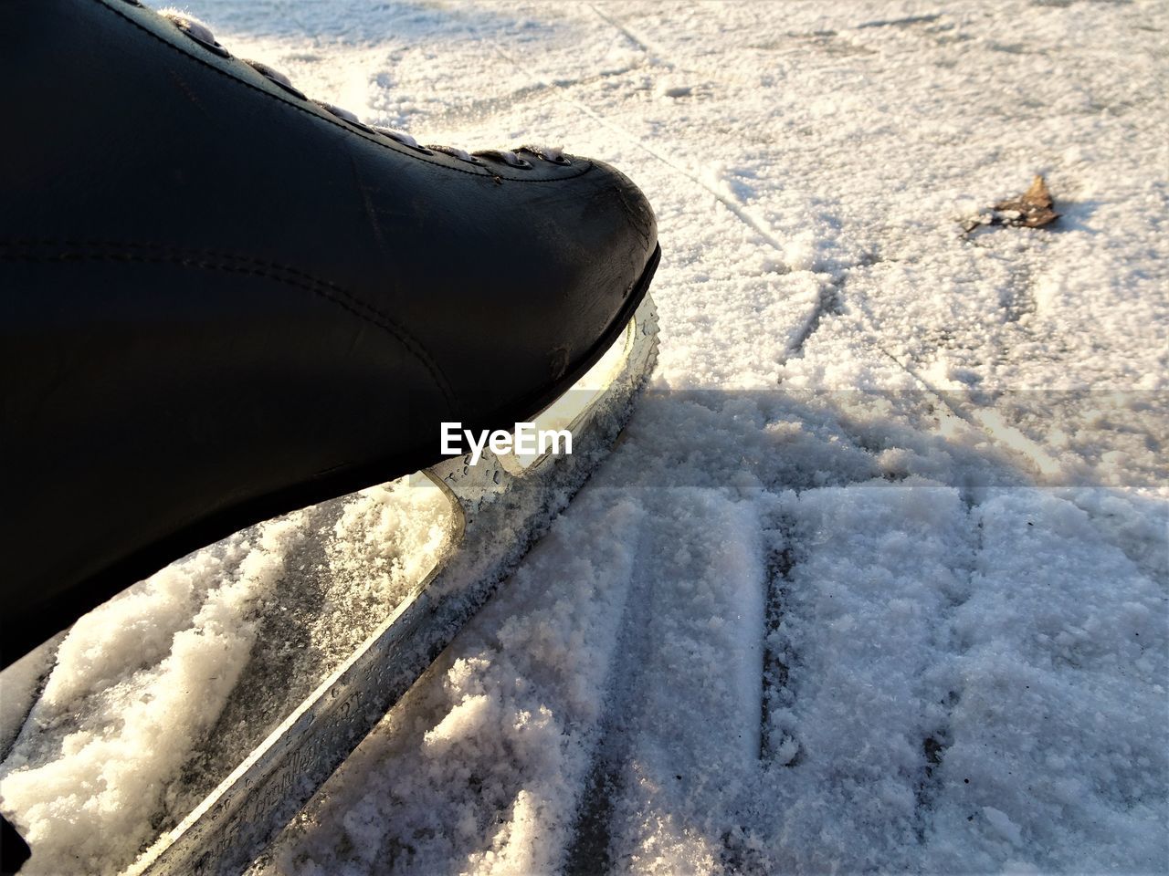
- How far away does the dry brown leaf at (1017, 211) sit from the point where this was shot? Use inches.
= 25.7
